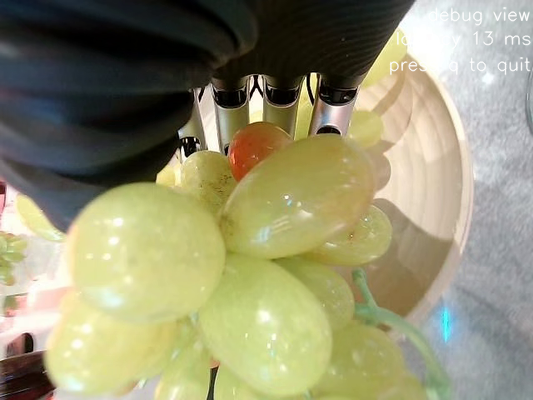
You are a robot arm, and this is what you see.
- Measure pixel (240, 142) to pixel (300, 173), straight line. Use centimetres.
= 4.4
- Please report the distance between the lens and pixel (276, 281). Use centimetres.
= 6.1
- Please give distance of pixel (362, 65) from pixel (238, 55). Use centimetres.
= 4.3
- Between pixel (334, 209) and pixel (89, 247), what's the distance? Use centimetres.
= 5.1
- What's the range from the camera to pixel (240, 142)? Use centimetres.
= 10.0
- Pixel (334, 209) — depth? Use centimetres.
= 6.2
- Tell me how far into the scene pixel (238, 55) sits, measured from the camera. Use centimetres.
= 6.8
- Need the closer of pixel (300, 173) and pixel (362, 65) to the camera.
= pixel (300, 173)
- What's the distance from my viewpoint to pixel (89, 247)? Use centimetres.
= 4.7
